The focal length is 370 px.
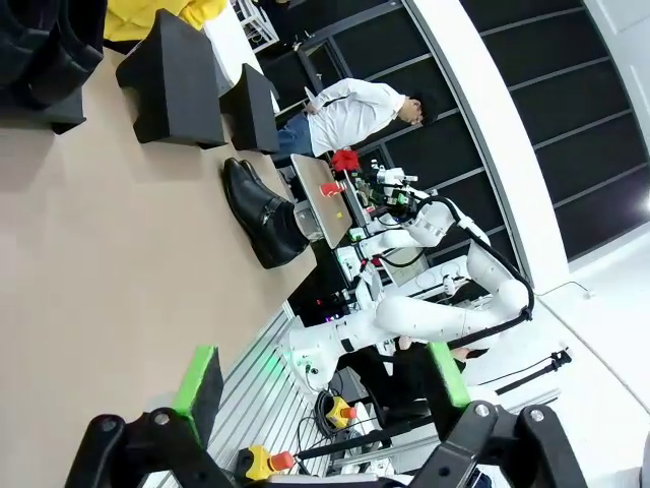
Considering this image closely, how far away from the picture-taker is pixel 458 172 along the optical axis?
158.03 inches

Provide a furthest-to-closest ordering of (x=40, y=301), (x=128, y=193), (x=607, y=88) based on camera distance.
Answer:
(x=607, y=88) → (x=128, y=193) → (x=40, y=301)

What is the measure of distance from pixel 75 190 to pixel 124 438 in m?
0.40

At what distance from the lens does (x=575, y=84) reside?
3.24m

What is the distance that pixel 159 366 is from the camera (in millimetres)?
408

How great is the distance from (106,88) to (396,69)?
13.414 feet

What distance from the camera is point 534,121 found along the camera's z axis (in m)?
3.47

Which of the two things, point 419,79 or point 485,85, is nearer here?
point 485,85

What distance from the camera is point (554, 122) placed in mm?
3418

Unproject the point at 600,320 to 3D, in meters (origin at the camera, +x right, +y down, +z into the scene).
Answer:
(2.510, 0.645, 2.639)

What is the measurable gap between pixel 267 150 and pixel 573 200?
3968mm

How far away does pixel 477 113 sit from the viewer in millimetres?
3587

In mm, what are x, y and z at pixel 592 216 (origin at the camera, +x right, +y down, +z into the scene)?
(3187, -399, 3556)

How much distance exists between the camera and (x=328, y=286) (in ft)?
7.15

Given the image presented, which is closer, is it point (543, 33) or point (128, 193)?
point (128, 193)

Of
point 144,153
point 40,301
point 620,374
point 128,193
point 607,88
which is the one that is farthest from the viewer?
point 607,88

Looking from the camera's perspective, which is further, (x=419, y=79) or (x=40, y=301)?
(x=419, y=79)

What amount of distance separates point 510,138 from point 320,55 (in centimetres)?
245.1

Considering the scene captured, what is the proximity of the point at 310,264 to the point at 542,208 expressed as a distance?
11.687 feet

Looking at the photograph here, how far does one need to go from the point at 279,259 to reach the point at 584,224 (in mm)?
4241

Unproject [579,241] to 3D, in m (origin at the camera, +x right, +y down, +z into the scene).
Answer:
(3.034, -0.097, 3.656)

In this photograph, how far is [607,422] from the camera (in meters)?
1.66

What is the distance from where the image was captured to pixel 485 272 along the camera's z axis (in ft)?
3.32
